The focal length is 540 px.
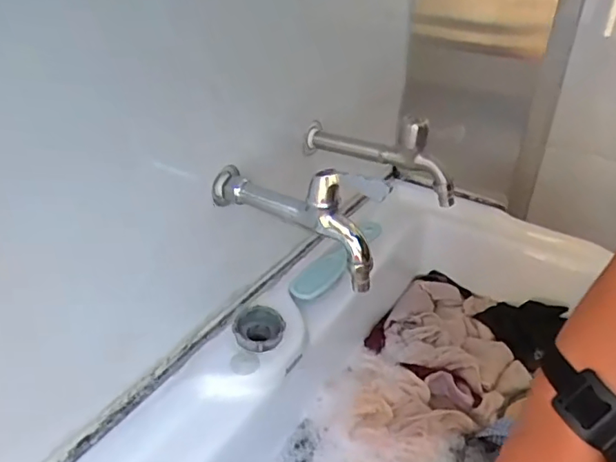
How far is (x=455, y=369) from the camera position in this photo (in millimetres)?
685

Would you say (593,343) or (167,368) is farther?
(167,368)

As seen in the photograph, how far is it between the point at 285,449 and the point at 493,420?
9.63 inches

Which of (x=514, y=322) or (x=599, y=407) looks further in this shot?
(x=514, y=322)

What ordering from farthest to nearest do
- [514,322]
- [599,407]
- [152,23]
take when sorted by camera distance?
[514,322] → [152,23] → [599,407]

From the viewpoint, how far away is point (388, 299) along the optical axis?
2.804ft

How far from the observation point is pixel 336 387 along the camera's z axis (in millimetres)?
650

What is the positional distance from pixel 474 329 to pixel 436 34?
544 mm

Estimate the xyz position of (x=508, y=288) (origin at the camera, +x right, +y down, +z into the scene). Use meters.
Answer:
(0.299, 0.086, 0.808)

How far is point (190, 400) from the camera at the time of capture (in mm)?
513

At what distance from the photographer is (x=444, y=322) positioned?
75.0cm

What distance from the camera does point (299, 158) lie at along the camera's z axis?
0.628 meters

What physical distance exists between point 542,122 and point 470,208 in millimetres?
233

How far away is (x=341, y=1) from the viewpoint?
0.919 metres

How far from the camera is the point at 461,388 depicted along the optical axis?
664mm

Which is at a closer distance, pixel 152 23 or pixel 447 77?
pixel 152 23

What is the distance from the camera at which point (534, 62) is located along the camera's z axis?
44.63 inches

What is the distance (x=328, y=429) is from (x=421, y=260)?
1.078 feet

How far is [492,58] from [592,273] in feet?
1.670

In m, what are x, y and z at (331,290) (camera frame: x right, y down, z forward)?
(0.028, 0.071, 0.642)

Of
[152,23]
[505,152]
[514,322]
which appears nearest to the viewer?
[152,23]

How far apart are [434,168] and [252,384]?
11.21 inches

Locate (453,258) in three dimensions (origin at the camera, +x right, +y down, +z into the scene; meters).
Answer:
(0.222, 0.043, 0.823)
